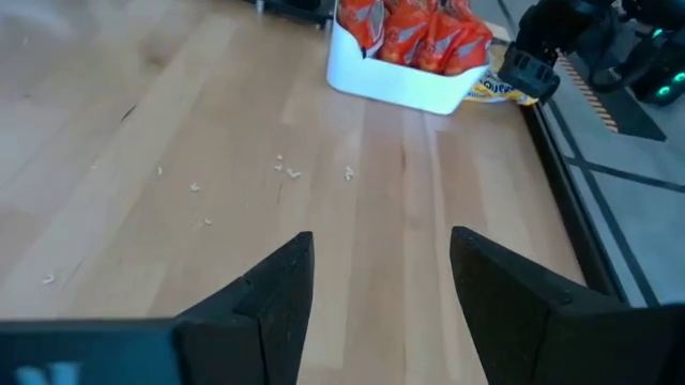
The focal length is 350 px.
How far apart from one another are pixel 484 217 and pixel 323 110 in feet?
0.708

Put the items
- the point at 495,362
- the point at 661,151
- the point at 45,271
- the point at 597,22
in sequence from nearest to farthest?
the point at 495,362, the point at 45,271, the point at 597,22, the point at 661,151

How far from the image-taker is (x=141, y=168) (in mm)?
305

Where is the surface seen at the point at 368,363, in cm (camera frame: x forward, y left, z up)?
(25.1, -1.9, -12.3)

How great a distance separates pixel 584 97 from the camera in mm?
2544

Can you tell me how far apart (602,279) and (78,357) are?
0.416 meters

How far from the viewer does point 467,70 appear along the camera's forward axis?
0.404m

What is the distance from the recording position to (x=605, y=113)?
8.072 ft

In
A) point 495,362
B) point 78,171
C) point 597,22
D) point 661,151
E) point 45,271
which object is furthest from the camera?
point 661,151

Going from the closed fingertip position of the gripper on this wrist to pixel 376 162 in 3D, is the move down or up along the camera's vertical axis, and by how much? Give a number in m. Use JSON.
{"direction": "up", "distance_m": 0.052}

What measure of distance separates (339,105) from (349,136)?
0.176 ft

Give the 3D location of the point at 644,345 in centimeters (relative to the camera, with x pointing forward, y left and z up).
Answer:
(4.3, -3.7, -1.9)

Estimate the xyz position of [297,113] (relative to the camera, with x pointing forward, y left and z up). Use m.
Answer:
(0.397, 0.052, 0.090)

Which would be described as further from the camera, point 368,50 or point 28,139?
point 368,50

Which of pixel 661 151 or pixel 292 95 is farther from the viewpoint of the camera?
pixel 661 151

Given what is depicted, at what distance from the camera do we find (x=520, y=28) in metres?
0.427

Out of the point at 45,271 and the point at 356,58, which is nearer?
the point at 45,271

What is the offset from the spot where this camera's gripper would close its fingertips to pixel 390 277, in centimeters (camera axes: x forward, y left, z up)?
(18.8, -3.0, -5.3)

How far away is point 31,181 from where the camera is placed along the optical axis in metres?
0.274

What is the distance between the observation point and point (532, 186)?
1.371 ft

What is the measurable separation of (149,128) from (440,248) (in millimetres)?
301

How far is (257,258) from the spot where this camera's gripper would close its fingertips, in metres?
0.191

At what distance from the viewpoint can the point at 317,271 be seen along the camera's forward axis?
28.5 centimetres

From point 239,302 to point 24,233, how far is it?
0.281 m

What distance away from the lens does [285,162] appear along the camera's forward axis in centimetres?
34.8

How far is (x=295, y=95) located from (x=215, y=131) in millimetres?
111

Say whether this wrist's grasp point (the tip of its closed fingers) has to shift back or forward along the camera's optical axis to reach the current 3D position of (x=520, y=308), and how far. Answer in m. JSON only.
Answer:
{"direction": "back", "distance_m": 0.042}
